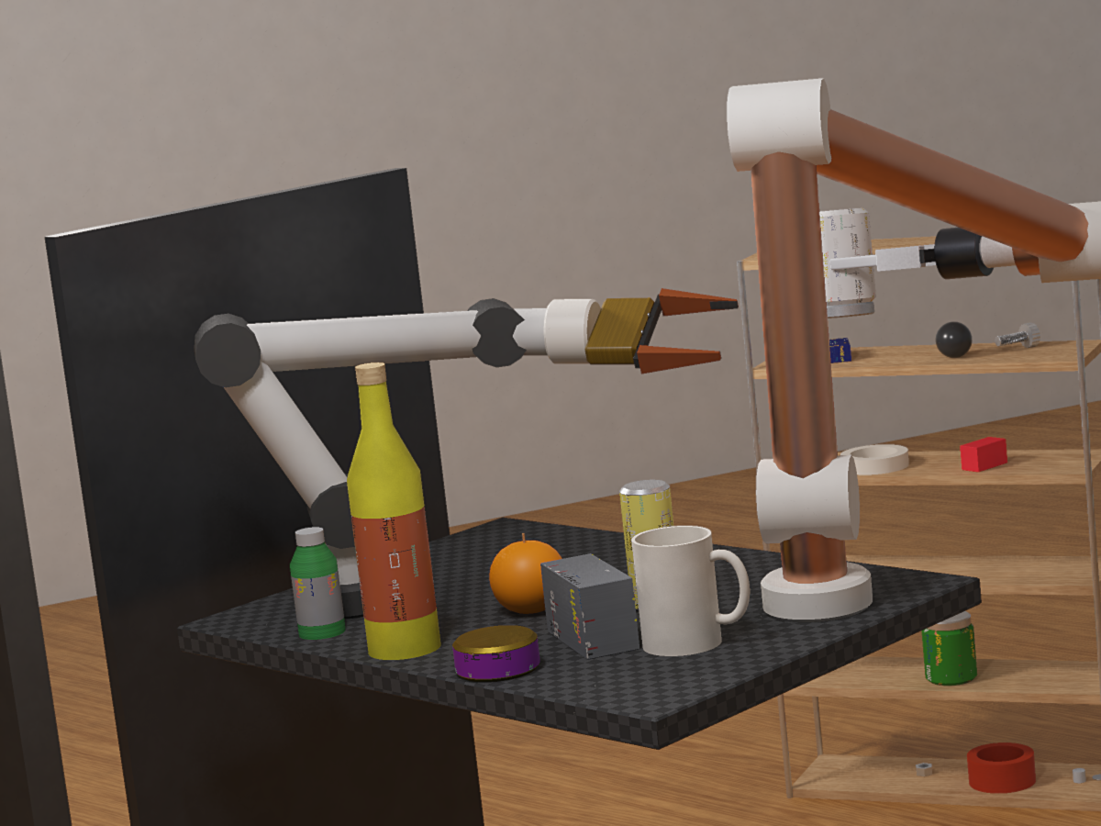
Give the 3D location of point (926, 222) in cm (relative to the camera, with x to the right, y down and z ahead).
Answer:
(98.8, -50.1, 667.3)

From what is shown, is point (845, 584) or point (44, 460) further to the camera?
point (44, 460)

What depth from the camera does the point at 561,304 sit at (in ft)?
9.436

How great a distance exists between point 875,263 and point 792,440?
442 millimetres

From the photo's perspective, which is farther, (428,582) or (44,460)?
(44,460)

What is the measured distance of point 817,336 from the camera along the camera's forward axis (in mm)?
2562

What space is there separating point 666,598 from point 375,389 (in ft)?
1.198

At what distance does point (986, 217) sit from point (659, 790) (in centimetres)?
178.6

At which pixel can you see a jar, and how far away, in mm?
[846,243], 2975 mm

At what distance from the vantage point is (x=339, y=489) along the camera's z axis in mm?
2758

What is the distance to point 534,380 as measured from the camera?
6333 mm

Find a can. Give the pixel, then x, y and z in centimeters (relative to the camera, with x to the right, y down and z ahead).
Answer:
(496, 653), at (-5.3, 23.6, 248.3)

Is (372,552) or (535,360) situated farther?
(535,360)

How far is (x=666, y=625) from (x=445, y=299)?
3.760m

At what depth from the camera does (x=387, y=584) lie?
258.9 cm

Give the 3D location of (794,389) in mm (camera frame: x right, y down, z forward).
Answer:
(246, -24, 2563)

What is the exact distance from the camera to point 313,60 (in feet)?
19.726

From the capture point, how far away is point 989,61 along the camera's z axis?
21.894 feet

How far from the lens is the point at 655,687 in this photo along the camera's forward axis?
2.418m
